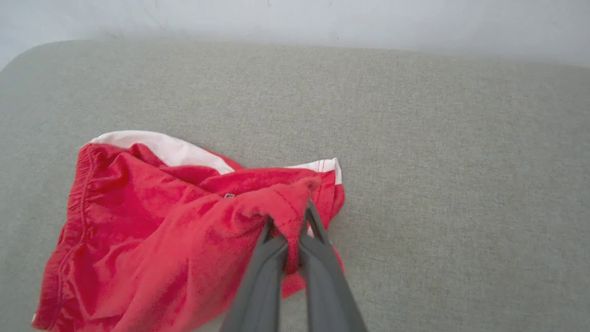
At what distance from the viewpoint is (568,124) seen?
10.33 inches

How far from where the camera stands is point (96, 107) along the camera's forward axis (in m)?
0.35

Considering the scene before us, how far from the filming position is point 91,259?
21.5 centimetres

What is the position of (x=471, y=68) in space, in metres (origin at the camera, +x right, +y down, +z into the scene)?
(0.217, -0.120, 0.311)

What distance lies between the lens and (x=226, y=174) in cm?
24.1

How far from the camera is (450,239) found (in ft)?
0.72

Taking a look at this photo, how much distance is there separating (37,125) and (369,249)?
1.584ft

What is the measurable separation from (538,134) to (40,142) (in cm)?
61.2

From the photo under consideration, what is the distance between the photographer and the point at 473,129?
268mm

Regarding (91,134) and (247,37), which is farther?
(247,37)

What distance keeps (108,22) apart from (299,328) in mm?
718

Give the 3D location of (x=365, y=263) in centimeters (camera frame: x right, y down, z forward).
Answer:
(6.1, 8.5, 21.9)

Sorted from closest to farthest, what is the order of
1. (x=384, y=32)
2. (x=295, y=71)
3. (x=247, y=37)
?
(x=295, y=71) → (x=384, y=32) → (x=247, y=37)

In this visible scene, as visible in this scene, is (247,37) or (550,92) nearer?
(550,92)

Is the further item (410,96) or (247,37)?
(247,37)

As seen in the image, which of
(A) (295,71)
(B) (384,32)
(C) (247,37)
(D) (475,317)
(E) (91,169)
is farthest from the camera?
(C) (247,37)

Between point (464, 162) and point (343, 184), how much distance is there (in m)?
0.12

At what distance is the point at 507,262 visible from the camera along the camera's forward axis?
0.21m

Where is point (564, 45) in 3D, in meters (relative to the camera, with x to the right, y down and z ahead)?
(0.418, -0.188, 0.376)

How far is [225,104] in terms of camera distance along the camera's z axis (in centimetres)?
32.2

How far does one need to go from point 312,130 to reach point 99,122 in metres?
0.29

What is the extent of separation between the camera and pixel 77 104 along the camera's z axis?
14.30 inches

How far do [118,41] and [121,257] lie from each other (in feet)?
1.34
